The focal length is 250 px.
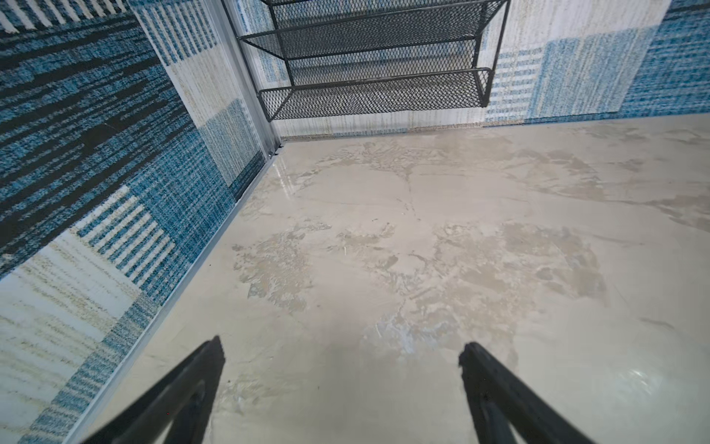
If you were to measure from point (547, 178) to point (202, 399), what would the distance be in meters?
0.400

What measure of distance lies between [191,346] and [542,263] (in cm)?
34.9

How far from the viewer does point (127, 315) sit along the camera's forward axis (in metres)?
0.305

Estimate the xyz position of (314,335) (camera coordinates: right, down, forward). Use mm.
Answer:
(-25, 105, 230)

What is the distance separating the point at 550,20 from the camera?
36.2 cm

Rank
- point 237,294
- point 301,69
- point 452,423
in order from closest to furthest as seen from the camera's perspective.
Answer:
point 452,423, point 237,294, point 301,69

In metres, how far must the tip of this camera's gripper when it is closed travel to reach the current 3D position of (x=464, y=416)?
0.140

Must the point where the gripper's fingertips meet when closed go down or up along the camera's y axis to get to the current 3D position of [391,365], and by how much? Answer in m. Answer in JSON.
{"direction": "down", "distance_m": 0.064}

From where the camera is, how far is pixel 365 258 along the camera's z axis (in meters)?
0.280

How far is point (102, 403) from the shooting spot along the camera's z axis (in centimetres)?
22.3

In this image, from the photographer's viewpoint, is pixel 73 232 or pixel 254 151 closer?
pixel 73 232

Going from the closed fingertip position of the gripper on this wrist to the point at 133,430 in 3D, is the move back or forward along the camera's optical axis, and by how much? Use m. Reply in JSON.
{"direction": "back", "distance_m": 0.035}

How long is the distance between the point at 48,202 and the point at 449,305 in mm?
390

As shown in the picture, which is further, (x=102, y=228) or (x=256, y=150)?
(x=256, y=150)

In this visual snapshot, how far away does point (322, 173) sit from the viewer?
16.60 inches

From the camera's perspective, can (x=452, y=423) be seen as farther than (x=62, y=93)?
No

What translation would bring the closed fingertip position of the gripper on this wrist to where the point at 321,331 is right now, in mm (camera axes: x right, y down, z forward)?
(-18, 51, 137)

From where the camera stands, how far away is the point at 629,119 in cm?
37.1

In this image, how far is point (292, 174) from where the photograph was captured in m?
0.436

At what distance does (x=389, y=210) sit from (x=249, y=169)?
0.329 meters

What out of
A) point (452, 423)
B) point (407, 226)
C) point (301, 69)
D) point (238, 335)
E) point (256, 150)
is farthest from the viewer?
point (256, 150)

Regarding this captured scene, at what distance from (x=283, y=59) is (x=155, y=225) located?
12.45 inches

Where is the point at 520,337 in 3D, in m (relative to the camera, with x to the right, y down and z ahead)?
(0.143, 0.093, 0.197)

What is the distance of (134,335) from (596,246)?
0.526 m

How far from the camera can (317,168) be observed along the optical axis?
0.437 m

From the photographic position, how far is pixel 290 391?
0.201m

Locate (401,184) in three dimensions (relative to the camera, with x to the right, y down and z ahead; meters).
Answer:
(0.087, -0.040, 0.363)
